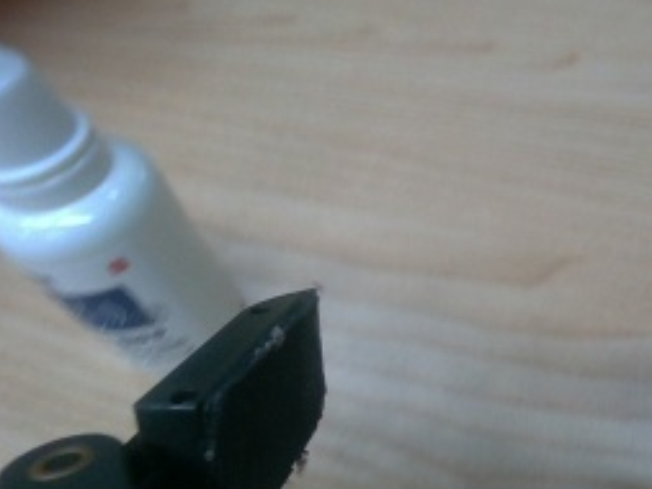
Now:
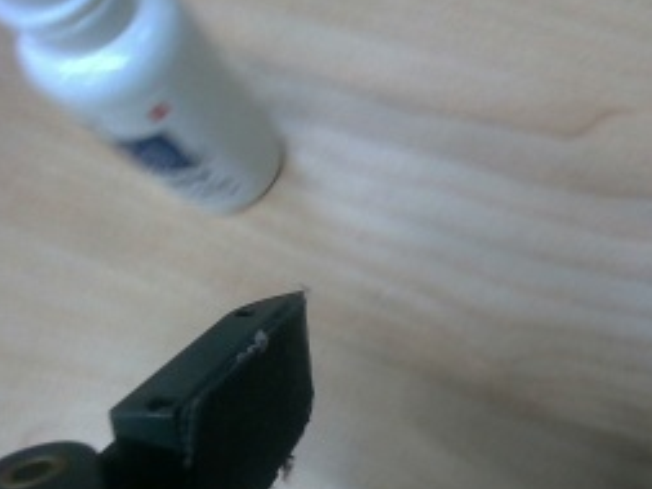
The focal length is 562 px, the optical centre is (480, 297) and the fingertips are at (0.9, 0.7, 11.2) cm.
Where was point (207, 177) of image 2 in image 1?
[161, 335]
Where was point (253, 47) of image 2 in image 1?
[221, 221]
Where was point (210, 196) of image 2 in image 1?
[163, 356]
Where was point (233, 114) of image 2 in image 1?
[195, 273]
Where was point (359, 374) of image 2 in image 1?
out of view
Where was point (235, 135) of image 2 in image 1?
[194, 294]
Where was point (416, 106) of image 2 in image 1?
[379, 265]
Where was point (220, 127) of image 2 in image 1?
[179, 285]
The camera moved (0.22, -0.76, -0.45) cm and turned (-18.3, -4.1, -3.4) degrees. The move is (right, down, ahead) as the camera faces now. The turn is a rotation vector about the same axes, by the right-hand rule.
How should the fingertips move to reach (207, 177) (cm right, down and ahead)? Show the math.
Same point in image 1: (161, 335)
Lens distortion: small
With the camera's turn undone = (161, 335) rotated by (18.3, 4.1, 3.4) degrees = (206, 136)
Parallax in y = 136 - 177 = -41 px
Pixels from centre = 136 - 297 = -161 px
Depth = (focal length * move down - pixels from centre * move ahead) / parallax = (562 * (-0.76) - (-161) * (-0.45)) / (-41) = (-427.12 - 72.45) / (-41) = -499.57 / (-41) = 12.2 cm
Right of the camera = (x - centre x) * depth / focal length = (207 - 480) * 12.2 / 562 = -5.9 cm
Down from the camera = (y - centre y) * depth / focal length = (177 - 297) * 12.2 / 562 = -2.6 cm
Offset = (right, down, depth) - fingertips = (-5.9, -2.6, 12.2) - (0.9, 0.7, 11.2) = (-6.8, -3.3, 1.0) cm
Between the fingers? no
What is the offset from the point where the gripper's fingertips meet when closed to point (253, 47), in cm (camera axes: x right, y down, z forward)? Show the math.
Same point in image 1: (221, 221)
Lens distortion: small
With the camera's turn undone = (221, 221) rotated by (18.3, 4.1, 3.4) degrees = (255, 13)
Parallax in y = 13 - 47 = -34 px
Pixels from centre = 13 - 297 = -284 px
Depth = (focal length * move down - pixels from centre * move ahead) / parallax = (562 * (-0.76) - (-284) * (-0.45)) / (-34) = (-427.12 - 127.8) / (-34) = -554.92 / (-34) = 16.3 cm
Right of the camera = (x - centre x) * depth / focal length = (253 - 480) * 16.3 / 562 = -6.6 cm
Down from the camera = (y - centre y) * depth / focal length = (47 - 297) * 16.3 / 562 = -7.3 cm
Offset = (right, down, depth) - fingertips = (-6.6, -7.3, 16.3) - (0.9, 0.7, 11.2) = (-7.5, -8.0, 5.1) cm
Between the fingers? no
